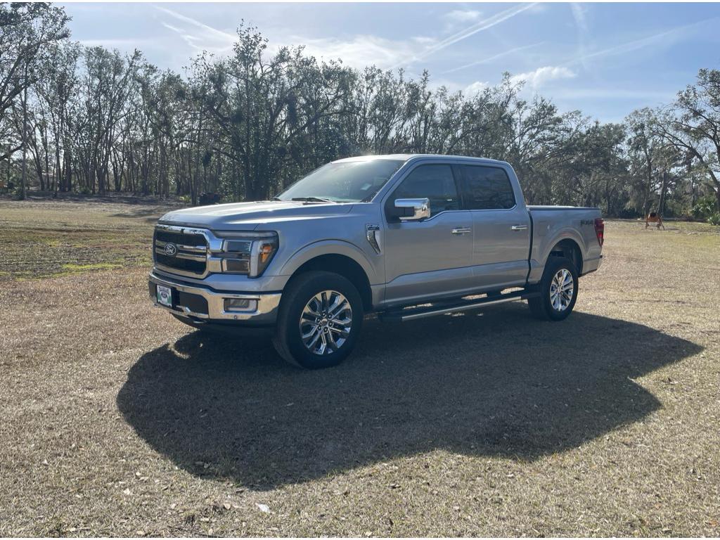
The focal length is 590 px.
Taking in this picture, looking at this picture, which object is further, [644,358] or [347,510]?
[644,358]

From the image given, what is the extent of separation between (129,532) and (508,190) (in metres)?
5.78

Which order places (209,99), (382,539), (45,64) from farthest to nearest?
(45,64) > (209,99) > (382,539)

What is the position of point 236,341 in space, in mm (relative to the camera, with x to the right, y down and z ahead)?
(-1318, 763, 6254)

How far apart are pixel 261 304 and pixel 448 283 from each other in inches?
91.2

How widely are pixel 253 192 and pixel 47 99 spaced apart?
107 ft

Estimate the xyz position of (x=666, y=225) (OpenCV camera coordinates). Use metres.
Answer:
(23.07, -3.36, 44.00)

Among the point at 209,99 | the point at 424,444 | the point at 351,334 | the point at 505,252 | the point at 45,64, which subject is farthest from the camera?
the point at 45,64

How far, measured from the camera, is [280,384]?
4.94 m

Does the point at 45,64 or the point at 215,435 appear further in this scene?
the point at 45,64

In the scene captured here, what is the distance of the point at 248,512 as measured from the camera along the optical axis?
3.02m

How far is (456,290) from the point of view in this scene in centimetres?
652

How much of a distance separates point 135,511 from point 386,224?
138 inches

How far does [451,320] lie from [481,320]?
0.41 meters

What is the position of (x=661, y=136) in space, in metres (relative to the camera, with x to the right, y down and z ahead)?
(23.70, -10.51, 45.94)

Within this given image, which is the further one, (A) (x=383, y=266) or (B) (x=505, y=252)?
(B) (x=505, y=252)

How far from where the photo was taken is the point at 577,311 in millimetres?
8578

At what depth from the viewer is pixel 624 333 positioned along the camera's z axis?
713 centimetres

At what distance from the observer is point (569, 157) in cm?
5484

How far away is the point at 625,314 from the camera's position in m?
8.34

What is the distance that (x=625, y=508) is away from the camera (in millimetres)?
3131

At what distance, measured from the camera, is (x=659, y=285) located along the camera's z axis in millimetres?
11258

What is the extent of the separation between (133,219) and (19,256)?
16886 millimetres
